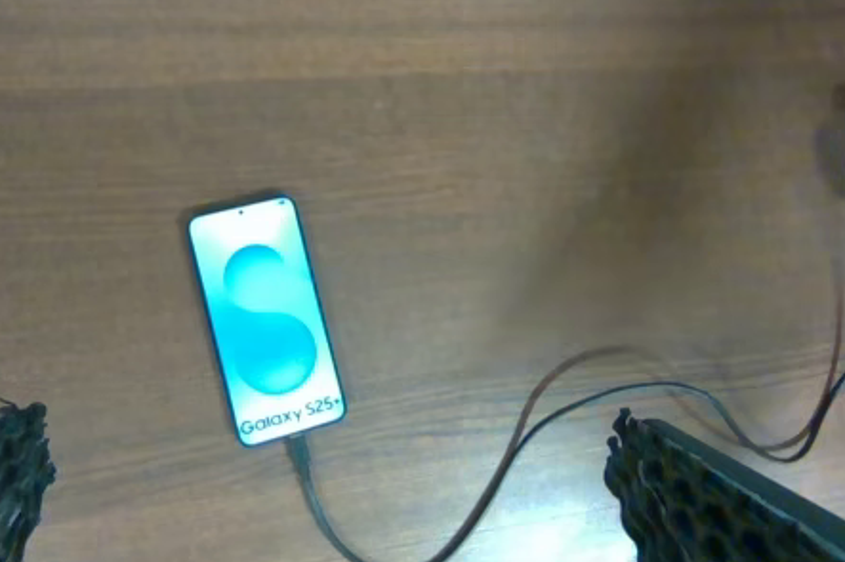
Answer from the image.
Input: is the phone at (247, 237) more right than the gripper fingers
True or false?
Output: false
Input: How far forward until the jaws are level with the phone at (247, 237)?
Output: 12.0 inches
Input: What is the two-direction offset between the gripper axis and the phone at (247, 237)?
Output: 2.6 inches to the left / 4.6 inches down
